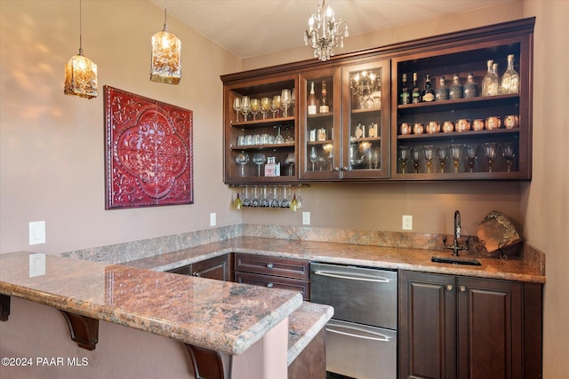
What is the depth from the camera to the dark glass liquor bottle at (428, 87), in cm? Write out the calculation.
Edges: (427, 74), (427, 102)
Actual size across the line of sight ≈ 21.0 cm
Size in the image = 102 - 74 = 28 px
Focal length ≈ 300 px
Distance = focal length × actual size / size in the image = 300 × 21.0 / 28 = 225.0 cm
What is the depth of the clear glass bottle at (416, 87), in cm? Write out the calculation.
Edges: (416, 72), (416, 103)
Actual size across the line of sight ≈ 23.5 cm
Size in the image = 103 - 72 = 31 px
Distance = focal length × actual size / size in the image = 300 × 23.5 / 31 = 227.4 cm
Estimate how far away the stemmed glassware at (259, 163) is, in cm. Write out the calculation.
Edges: (253, 155), (260, 175)
Actual size across the line of sight ≈ 21.2 cm
Size in the image = √((260 - 253)² + (175 - 155)²) = 21 px
Distance = focal length × actual size / size in the image = 300 × 21.2 / 21 = 302.9 cm
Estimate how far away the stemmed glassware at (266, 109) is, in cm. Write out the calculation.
Edges: (265, 97), (265, 119)
Actual size across the line of sight ≈ 20.8 cm
Size in the image = 119 - 97 = 22 px
Distance = focal length × actual size / size in the image = 300 × 20.8 / 22 = 283.6 cm
